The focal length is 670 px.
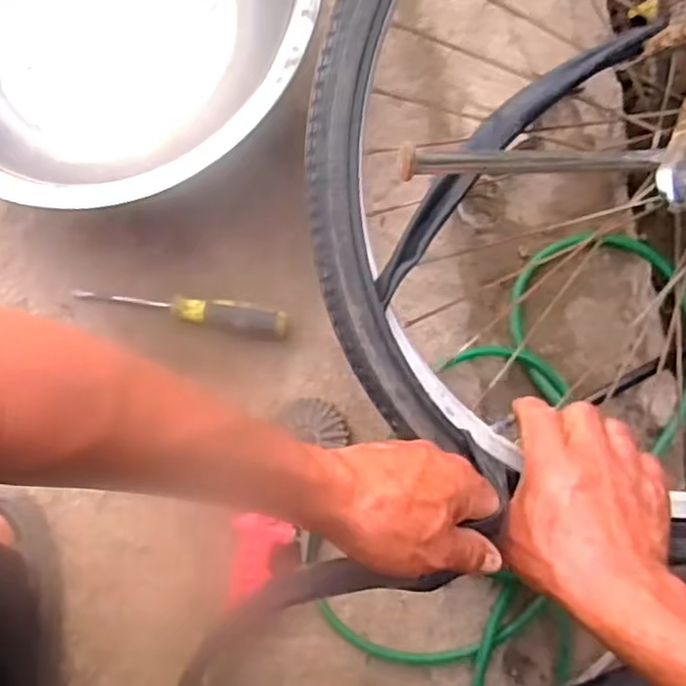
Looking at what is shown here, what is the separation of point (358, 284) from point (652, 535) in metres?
0.23

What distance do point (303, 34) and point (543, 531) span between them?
1.291 feet

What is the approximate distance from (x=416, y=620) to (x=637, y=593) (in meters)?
0.22

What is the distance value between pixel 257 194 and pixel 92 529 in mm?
332

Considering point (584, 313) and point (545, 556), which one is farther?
point (584, 313)

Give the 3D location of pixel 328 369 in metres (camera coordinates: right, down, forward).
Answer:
(-0.019, 0.026, 0.604)

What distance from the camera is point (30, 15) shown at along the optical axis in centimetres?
60.2

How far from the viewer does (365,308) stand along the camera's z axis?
473 mm

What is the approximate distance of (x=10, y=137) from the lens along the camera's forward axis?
0.56 metres

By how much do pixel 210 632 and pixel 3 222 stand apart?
42.3 centimetres

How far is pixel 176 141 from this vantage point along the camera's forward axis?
59.8 cm

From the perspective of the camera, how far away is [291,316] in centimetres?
60.3

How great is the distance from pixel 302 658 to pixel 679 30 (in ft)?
1.69

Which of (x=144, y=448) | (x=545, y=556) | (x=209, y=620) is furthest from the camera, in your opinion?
(x=209, y=620)

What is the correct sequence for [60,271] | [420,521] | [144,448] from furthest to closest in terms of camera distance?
1. [60,271]
2. [420,521]
3. [144,448]

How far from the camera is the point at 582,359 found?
633 mm

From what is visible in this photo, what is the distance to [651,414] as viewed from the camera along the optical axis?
2.002 ft

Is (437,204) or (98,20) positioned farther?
(98,20)

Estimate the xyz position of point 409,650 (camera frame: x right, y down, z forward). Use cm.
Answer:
(5.1, 26.0, 56.6)

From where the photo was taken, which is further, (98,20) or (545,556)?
(98,20)

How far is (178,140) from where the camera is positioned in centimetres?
59.8

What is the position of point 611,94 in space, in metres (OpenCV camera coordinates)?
(0.212, -0.203, 0.648)

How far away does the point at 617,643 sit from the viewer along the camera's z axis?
386 mm
